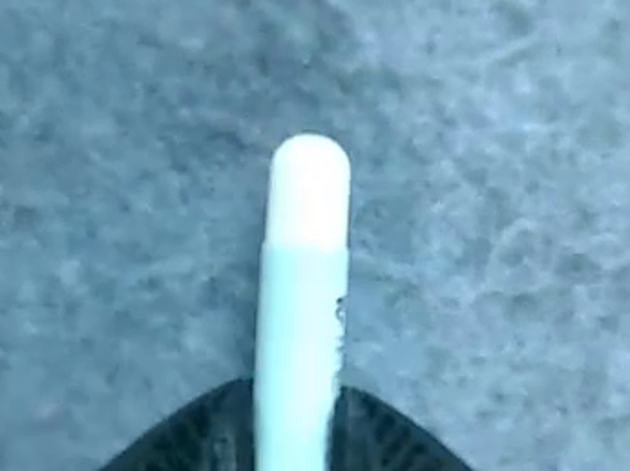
**Question:** At what distance from the camera does the spot at pixel (342, 181) appear? Tell me briefly.
**Answer:** Roughly 11.9 cm.

**Question:** What distance is there between the spot at pixel (587, 198) and the spot at pixel (223, 254)? Tell me briefly.
**Answer:** That's roughly 5.6 cm.

**Question:** Tell me how far into the scene the spot at pixel (287, 101) sits, measured from the camera. Tell me briefly.
**Answer:** Somewhere near 12.5 cm.

**Question:** Could you estimate how far the spot at pixel (24, 15) is from the camera? Tell me briefly.
**Answer:** Around 12.7 cm.

